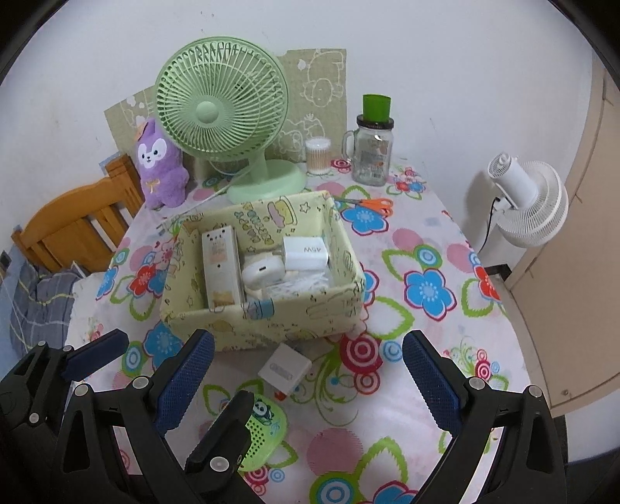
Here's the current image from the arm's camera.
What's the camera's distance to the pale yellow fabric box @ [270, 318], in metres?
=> 0.211 metres
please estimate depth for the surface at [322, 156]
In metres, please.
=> 0.475 metres
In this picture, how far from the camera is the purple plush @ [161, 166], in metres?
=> 0.418 metres
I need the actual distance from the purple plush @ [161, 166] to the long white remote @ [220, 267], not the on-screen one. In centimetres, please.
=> 33.3 centimetres
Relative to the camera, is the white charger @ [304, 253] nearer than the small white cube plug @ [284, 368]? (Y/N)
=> N
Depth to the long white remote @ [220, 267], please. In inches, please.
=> 11.1 inches
